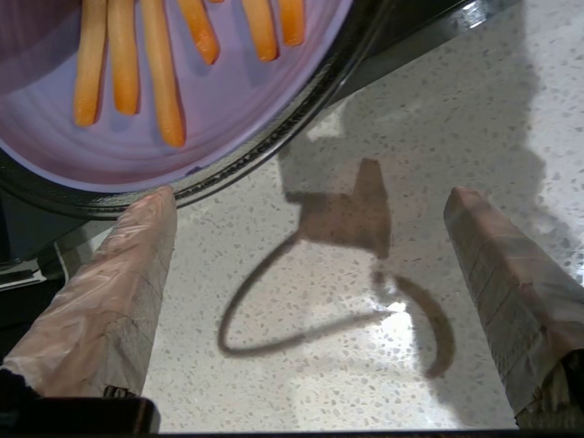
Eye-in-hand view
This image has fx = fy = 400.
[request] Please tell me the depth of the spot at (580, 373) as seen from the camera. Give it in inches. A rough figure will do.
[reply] 3 in
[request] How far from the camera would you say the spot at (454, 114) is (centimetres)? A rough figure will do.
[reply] 21 cm
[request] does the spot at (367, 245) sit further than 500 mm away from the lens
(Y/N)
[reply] N
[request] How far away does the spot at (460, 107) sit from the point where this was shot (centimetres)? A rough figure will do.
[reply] 21 cm
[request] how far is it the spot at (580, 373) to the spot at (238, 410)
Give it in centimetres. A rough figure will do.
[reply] 23 cm
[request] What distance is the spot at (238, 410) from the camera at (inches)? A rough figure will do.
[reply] 10 in
